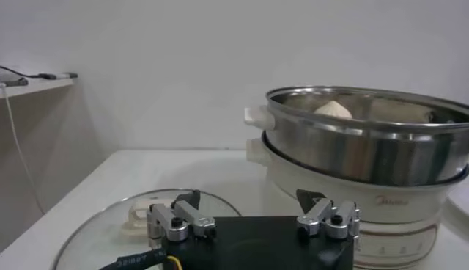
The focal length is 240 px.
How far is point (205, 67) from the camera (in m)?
0.659
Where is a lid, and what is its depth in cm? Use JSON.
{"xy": [110, 237], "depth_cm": 38.8}
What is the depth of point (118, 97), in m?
0.680
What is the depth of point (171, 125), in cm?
71.1
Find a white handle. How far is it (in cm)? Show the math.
Location: (259, 118)
Opposite edges: (245, 118), (273, 118)
Span in pixels = 273 − 245 = 28 px
Physical span ≈ 4.3 cm
Distance = focal length × physical span / span in pixels = 240 × 4.3 / 28 = 36.9 cm
